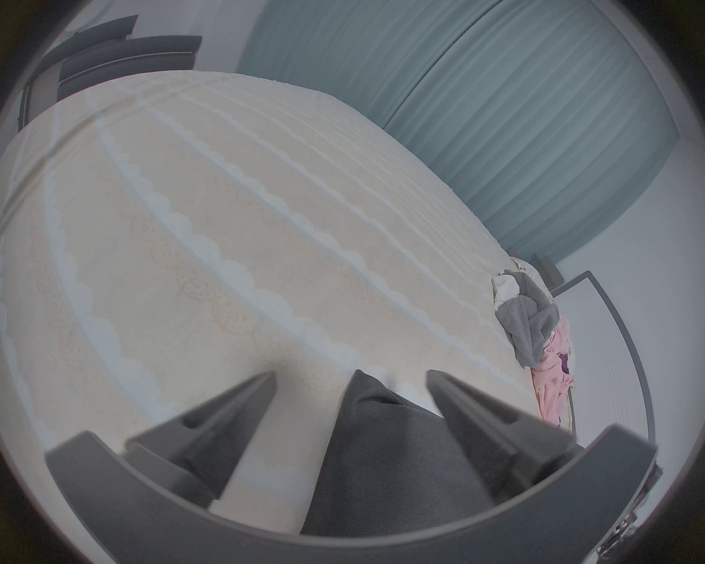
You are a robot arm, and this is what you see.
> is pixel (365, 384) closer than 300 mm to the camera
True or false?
true
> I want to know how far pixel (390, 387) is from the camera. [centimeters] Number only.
11.9
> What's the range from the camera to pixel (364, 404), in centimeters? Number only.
10.2
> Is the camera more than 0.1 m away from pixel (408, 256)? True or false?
true
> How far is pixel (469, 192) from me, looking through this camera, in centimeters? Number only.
112.4
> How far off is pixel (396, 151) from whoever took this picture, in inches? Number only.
24.8
